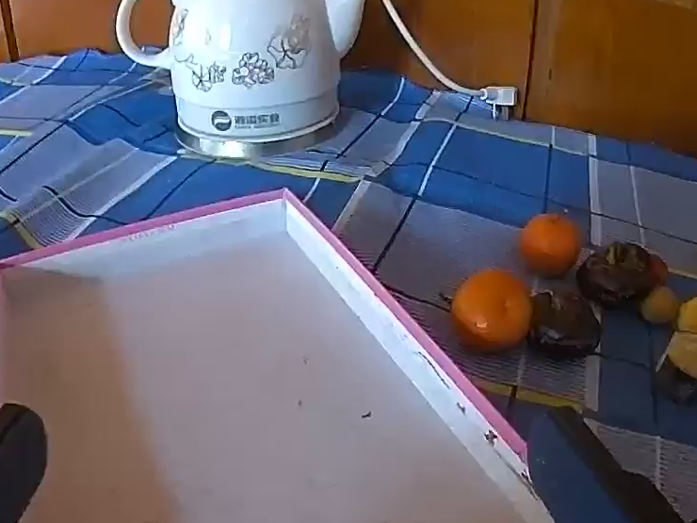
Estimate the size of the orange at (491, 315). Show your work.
Physical span ≈ 4.0 cm
Endpoints: (491, 269), (491, 349)
Span in pixels = 349 - 269 = 80 px
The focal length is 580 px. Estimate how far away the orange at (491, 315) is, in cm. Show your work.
Depth = focal length · physical span / span in pixels = 580 · 4.0 / 80 = 29.0 cm
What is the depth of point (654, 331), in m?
0.294
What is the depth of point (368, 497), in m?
0.215
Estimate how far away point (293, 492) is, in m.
0.219
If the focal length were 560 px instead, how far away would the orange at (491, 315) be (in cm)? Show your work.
Depth = focal length · physical span / span in pixels = 560 · 4.0 / 80 = 28.0 cm
